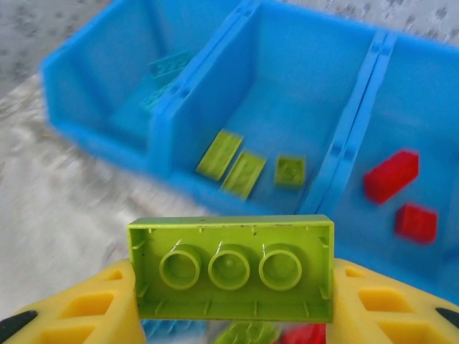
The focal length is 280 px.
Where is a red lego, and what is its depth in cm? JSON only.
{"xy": [389, 177], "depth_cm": 29.8}
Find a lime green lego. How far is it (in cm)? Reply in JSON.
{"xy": [251, 268], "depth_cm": 8.2}
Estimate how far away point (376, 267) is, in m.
0.232
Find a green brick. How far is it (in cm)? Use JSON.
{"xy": [239, 182], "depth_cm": 32.2}
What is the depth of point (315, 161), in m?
0.343
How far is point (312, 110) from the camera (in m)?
0.382
